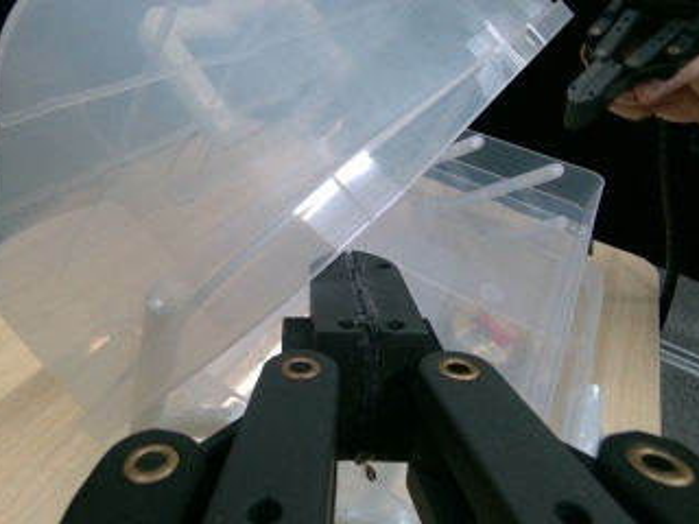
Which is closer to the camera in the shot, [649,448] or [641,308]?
[649,448]

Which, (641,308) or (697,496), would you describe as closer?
(697,496)

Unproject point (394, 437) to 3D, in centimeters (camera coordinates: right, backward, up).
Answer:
(0.8, -8.3, -3.0)

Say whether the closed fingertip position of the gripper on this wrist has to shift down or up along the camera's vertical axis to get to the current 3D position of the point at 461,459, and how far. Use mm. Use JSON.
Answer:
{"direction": "down", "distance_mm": 18}

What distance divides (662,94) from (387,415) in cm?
34.1

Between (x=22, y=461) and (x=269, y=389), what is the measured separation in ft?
1.04

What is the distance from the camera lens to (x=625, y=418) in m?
0.40

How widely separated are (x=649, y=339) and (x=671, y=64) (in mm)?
275

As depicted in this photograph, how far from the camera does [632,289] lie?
0.53 metres

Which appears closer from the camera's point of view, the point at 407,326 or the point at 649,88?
the point at 407,326

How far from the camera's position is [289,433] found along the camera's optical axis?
0.190 feet

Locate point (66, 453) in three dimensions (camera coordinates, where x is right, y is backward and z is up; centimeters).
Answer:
(-18.6, -29.4, -12.6)

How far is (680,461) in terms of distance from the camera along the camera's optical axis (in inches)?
2.31

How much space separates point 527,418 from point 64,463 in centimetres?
32.6

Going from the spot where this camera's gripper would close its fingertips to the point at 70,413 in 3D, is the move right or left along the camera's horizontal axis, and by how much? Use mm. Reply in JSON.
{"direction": "left", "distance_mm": 196}

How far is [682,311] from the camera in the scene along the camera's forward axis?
4.934ft

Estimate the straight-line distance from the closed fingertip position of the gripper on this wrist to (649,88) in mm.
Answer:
308

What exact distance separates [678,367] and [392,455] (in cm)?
153.1

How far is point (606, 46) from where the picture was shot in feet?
1.04

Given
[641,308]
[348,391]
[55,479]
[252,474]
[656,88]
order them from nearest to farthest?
[252,474] → [348,391] → [55,479] → [656,88] → [641,308]

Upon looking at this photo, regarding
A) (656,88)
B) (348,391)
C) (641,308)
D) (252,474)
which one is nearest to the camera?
(252,474)

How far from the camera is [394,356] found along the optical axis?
0.08 metres

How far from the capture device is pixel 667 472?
5.8 cm

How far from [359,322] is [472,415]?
27 mm

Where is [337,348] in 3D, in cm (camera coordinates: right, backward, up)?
(-0.2, -8.1, -1.5)

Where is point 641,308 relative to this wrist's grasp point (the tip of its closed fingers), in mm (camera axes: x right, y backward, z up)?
(296, -396, -42)

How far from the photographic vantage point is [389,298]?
9.4cm
